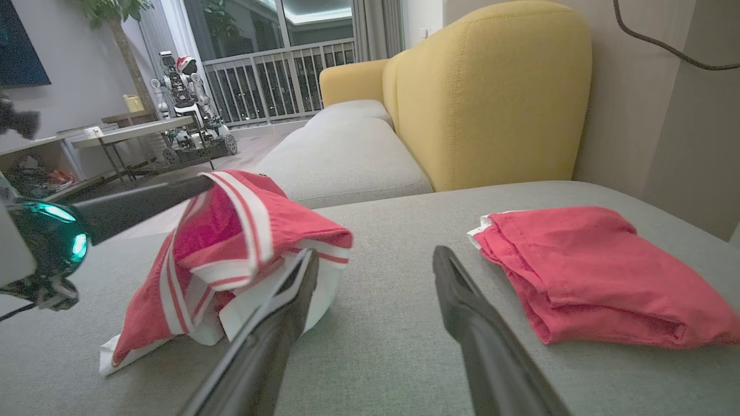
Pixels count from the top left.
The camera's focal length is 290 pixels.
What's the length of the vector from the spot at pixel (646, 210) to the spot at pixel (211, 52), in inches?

Best guess: 190.3 inches.

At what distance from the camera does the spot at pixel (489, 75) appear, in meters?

Roughly 0.557 meters.

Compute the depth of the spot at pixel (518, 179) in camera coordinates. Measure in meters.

Close to 0.656 meters.

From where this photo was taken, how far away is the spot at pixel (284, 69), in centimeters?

I'd estimate 373.8 centimeters.

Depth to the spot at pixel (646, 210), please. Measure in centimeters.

Roughly 39.7 centimeters.

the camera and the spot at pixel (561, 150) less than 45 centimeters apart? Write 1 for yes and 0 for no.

0

